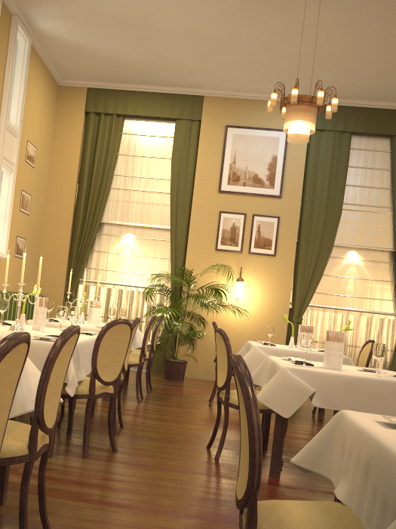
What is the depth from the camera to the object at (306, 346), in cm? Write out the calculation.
Edges: (304, 333), (304, 366)
True span across the view ~ 23.8 cm
Span in the image = 366 - 333 = 33 px
Focal length ~ 670 px
Depth = focal length * true span / span in the image = 670 * 23.8 / 33 = 483.2 cm
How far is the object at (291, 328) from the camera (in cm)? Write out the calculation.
Edges: (287, 314), (291, 345)
True span across the view ~ 35.8 cm
Span in the image = sqrt((291 - 287)**2 + (345 - 314)**2) = 31 px
Depth = focal length * true span / span in the image = 670 * 35.8 / 31 = 773.7 cm
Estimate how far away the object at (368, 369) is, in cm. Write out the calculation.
Edges: (357, 369), (383, 370)
True span across the view ~ 19.6 cm
Span in the image = sqrt((383 - 357)**2 + (370 - 369)**2) = 26 px
Depth = focal length * true span / span in the image = 670 * 19.6 / 26 = 505.1 cm
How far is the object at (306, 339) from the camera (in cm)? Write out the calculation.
Edges: (307, 325), (304, 351)
True span across the view ~ 29.0 cm
Span in the image = sqrt((307 - 304)**2 + (351 - 325)**2) = 26 px
Depth = focal length * true span / span in the image = 670 * 29.0 / 26 = 747.3 cm
